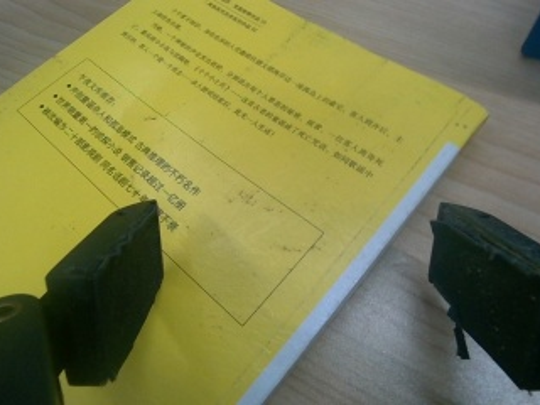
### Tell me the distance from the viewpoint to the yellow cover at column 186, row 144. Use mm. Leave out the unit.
123

